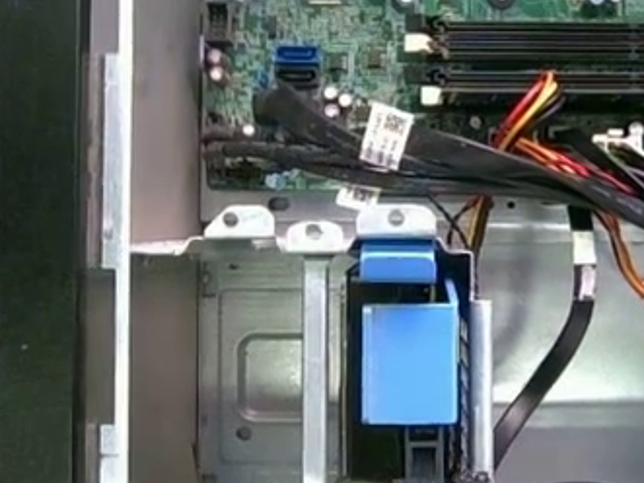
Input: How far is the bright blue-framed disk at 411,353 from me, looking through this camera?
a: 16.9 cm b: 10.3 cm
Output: a
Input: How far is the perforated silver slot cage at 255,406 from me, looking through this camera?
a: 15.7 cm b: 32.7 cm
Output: b
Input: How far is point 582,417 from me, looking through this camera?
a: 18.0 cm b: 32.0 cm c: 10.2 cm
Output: b
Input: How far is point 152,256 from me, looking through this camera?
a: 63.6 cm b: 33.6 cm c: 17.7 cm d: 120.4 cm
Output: c
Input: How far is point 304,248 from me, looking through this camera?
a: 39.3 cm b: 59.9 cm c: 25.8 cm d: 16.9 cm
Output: d
